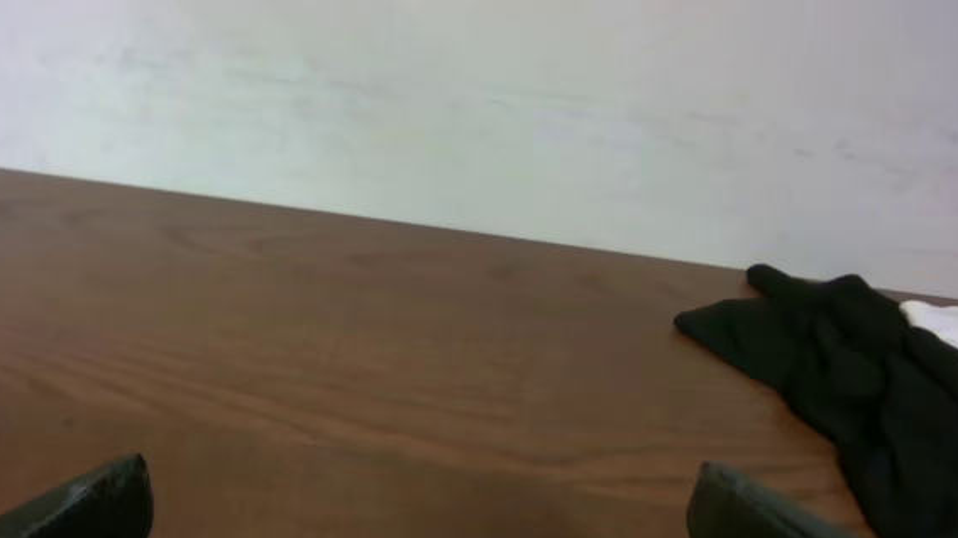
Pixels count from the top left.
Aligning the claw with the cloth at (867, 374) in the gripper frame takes 0.312 m to the right and 0.133 m down.
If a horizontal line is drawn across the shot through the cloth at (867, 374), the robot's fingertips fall below it.
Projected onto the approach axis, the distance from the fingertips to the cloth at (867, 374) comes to 0.256 m.
